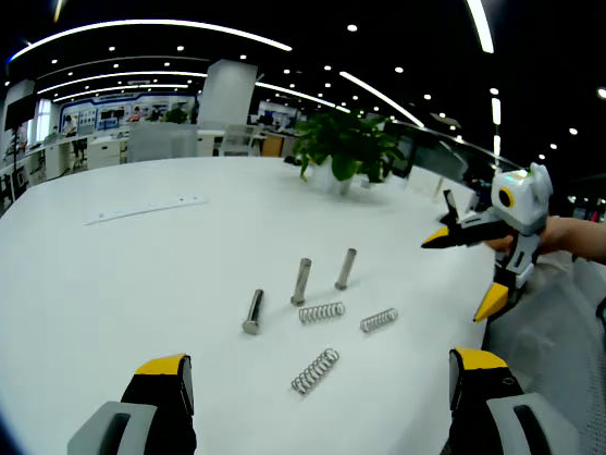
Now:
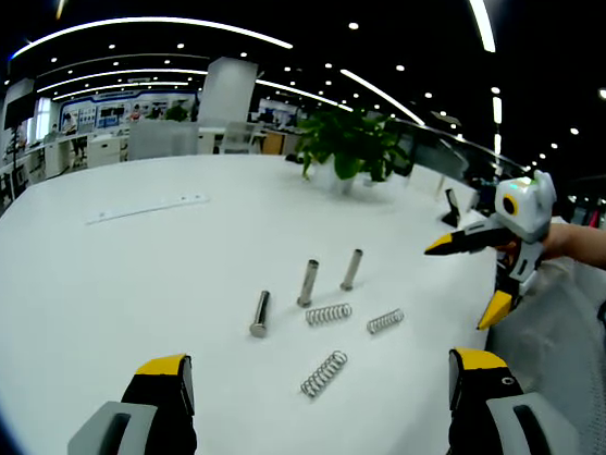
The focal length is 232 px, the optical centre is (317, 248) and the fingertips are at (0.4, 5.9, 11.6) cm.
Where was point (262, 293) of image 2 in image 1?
[256, 292]
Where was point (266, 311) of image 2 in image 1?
[259, 309]
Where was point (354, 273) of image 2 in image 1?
[347, 272]
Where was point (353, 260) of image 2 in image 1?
[346, 259]
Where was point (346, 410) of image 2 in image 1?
[338, 408]
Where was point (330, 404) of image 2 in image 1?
[323, 402]
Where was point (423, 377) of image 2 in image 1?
[420, 376]
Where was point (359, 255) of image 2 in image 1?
[353, 254]
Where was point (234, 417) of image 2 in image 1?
[227, 412]
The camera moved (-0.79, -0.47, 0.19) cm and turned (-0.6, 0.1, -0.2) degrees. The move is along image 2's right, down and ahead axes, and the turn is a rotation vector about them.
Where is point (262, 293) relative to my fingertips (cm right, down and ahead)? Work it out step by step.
In image 1: (256, 292)
Lens distortion: small
Corrected for the turn = (256, 292) rotated by (0.6, -0.1, 0.2) degrees = (256, 289)
Parallax in x = 256 - 262 = -6 px, too small to triangulate
Depth by eye: about 25.2 cm
Right of the camera: about -6.2 cm
Down from the camera: about 5.1 cm
Offset = (right, down, depth) - fingertips = (-6.2, 5.1, 25.2) - (0.4, 5.9, 11.6) = (-6.6, -0.8, 13.6) cm
If I closed now, would that point be between the fingertips? no
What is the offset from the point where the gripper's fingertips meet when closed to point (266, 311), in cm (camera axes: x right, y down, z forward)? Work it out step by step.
In image 1: (259, 309)
Lens distortion: small
Corrected for the turn = (259, 309) rotated by (0.6, -0.1, 0.2) degrees = (259, 306)
Parallax in x = 259 - 266 = -7 px, too small to triangulate
Depth by eye: about 23.2 cm
Right of the camera: about -5.4 cm
Down from the camera: about 6.6 cm
Offset = (right, down, depth) - fingertips = (-5.4, 6.6, 23.2) - (0.4, 5.9, 11.6) = (-5.8, 0.7, 11.6) cm
If I closed now, would that point be between the fingertips? no
